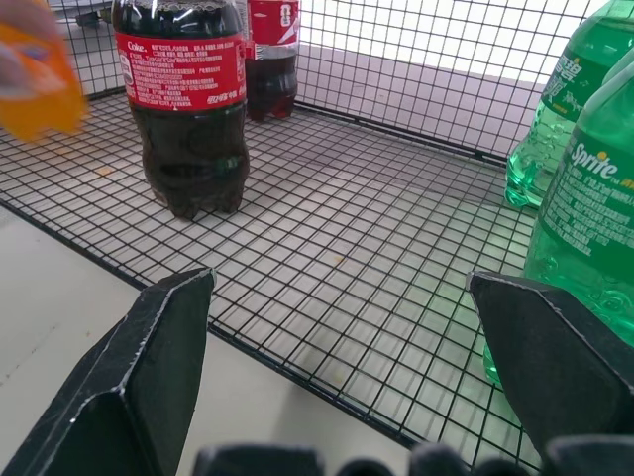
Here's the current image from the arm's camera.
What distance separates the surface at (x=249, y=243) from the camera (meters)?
About 0.229 m.

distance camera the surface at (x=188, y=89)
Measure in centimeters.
About 19.2 cm.

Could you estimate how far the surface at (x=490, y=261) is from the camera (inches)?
About 9.1 in.

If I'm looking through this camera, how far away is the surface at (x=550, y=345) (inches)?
About 2.8 in.

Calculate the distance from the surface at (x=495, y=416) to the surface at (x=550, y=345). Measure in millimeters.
About 99 mm.

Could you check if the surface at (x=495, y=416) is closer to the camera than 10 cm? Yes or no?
No.

